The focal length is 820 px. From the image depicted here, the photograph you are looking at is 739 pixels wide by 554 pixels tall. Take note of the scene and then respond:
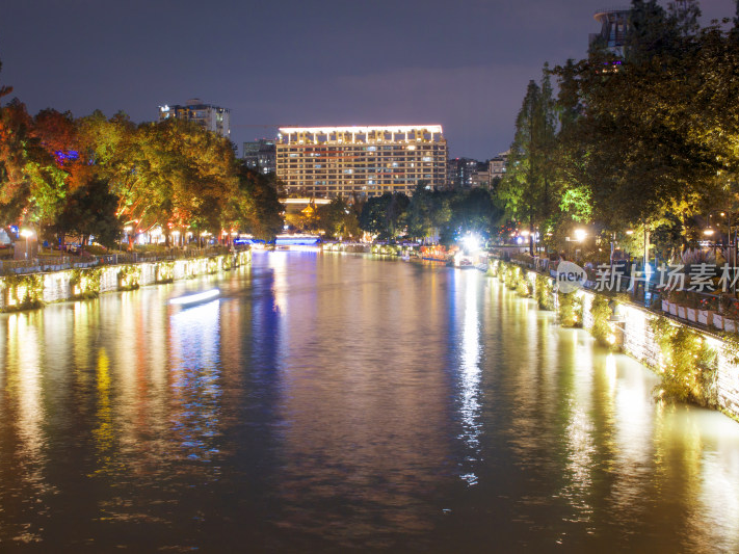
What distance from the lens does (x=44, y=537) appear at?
9.60 m

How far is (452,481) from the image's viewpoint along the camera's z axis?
1182 centimetres

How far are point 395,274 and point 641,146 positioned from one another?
50.5 m

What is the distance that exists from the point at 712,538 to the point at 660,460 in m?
3.40

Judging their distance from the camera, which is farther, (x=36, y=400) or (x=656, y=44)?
(x=656, y=44)

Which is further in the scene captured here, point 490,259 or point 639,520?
point 490,259

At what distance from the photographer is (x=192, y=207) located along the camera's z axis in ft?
231

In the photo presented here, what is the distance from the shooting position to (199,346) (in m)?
26.4

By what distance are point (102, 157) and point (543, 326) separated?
1583 inches

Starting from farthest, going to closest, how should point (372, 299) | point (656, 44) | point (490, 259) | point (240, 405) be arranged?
point (490, 259), point (372, 299), point (656, 44), point (240, 405)

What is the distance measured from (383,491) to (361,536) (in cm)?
175

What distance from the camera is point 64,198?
2189 inches

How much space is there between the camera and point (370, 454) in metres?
13.3

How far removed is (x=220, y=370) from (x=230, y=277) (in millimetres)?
50055

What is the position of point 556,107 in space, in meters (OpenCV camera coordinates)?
(12.21, -11.06, 53.54)

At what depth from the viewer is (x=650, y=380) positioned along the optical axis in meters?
19.9

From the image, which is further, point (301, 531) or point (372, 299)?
point (372, 299)

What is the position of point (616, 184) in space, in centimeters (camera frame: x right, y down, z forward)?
(746, -279, 2472)

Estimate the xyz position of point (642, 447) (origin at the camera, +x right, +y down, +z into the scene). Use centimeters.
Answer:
(458, 286, 1373)

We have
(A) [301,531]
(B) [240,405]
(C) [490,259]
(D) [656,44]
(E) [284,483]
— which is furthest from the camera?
(C) [490,259]

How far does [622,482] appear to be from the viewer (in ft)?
38.5

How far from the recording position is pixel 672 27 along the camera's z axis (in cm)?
2815

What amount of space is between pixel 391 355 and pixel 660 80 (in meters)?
10.6
